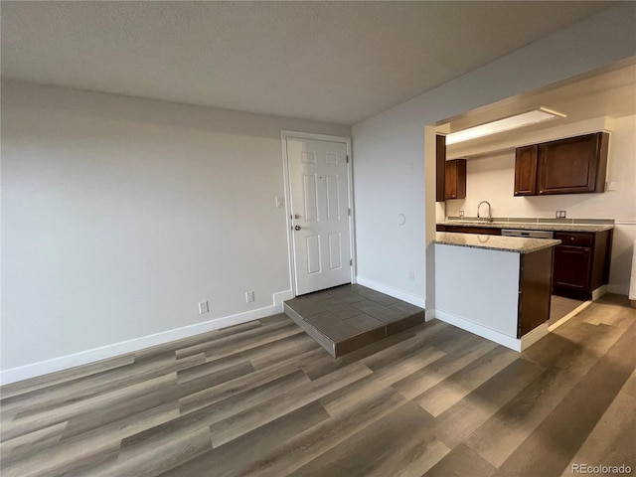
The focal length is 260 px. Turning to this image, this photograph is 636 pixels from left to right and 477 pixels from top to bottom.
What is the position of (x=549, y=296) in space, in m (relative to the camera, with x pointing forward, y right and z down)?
(2.57, 2.28, 0.57)

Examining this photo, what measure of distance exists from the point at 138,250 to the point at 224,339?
1.24 meters

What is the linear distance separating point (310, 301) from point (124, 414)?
6.64ft

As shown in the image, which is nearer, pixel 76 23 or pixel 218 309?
pixel 76 23

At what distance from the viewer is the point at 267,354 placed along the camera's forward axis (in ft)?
8.13

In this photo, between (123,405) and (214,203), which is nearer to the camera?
(123,405)

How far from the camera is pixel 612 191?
348cm

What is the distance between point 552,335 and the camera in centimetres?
257

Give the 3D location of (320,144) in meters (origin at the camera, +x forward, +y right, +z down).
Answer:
(3.54, 0.03, -1.27)

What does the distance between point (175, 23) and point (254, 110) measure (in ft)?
4.68

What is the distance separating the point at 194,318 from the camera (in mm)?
2885

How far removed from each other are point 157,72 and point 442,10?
2.07 metres

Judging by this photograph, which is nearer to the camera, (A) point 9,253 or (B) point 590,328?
(A) point 9,253

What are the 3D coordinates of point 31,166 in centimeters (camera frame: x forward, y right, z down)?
(216, -237, -60)

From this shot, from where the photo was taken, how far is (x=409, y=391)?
6.25 ft

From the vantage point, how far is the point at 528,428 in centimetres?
155

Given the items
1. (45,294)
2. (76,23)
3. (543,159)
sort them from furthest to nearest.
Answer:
1. (543,159)
2. (45,294)
3. (76,23)

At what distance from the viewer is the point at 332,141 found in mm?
3629

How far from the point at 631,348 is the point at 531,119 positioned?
252cm

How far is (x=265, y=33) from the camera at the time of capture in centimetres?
167

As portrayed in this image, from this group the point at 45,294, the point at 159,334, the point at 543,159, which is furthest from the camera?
the point at 543,159

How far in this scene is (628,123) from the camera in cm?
335

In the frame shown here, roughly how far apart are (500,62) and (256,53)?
191 cm
